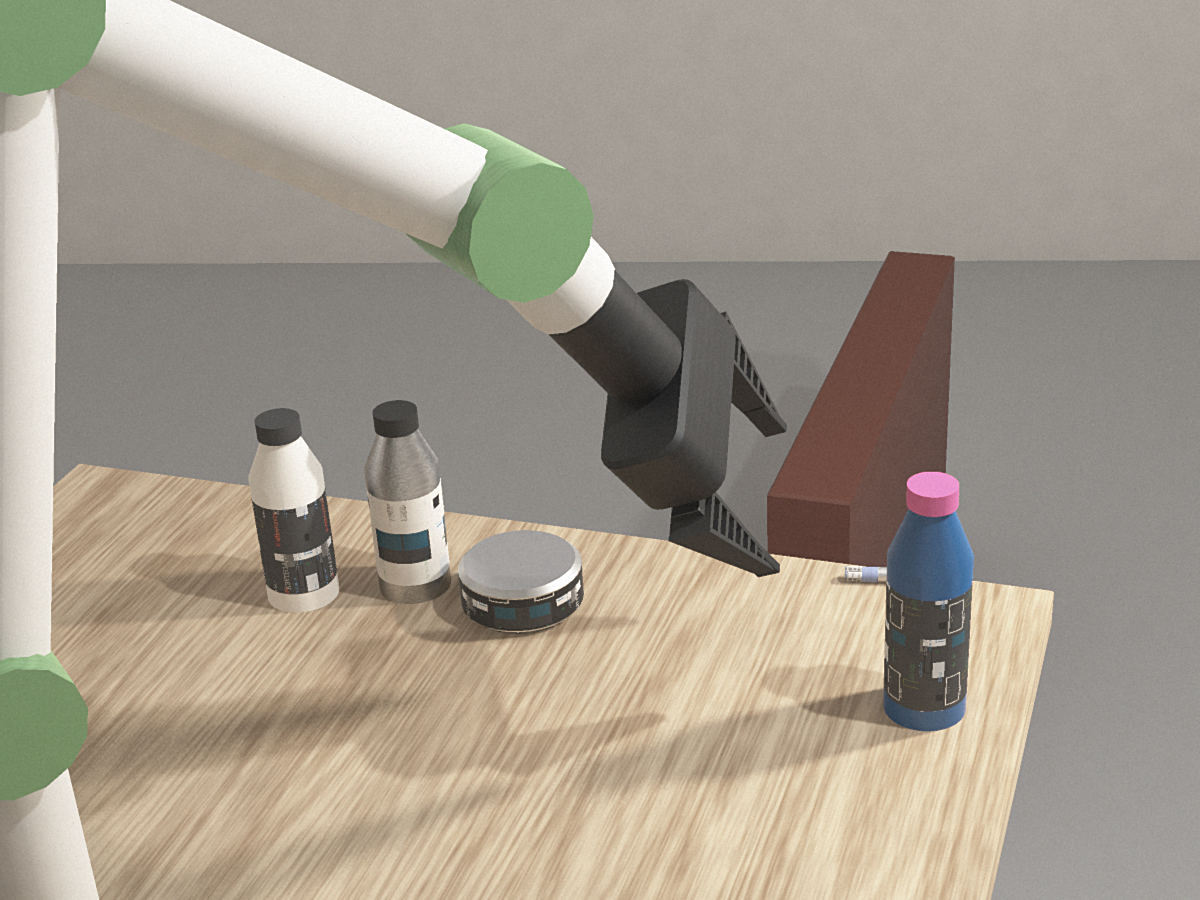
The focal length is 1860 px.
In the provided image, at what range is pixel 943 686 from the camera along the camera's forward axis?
112.3 centimetres

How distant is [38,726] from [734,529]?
1.277 feet

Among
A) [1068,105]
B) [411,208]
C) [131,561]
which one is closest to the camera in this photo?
[411,208]

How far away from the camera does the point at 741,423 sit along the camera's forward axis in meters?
3.475

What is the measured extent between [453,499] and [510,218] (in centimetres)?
242.2

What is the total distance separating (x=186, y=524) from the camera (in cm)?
140.5

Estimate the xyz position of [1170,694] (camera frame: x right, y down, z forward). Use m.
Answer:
(0.823, 0.353, 2.681)

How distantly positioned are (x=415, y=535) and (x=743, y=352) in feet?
0.956

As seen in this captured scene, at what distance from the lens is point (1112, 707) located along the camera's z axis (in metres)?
2.661

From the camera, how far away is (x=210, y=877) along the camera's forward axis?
1.056 metres

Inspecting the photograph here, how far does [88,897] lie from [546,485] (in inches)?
94.11

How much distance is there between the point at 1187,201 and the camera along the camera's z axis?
396.0 cm

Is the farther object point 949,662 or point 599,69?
point 599,69

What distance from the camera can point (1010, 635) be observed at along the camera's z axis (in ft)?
4.009

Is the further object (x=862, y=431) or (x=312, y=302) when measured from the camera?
(x=312, y=302)

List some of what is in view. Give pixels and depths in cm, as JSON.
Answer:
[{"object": "can", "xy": [521, 581], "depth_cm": 124.6}]

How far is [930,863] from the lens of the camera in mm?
1034

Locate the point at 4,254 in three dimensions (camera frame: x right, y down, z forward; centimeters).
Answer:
(-24.7, -8.1, 77.1)
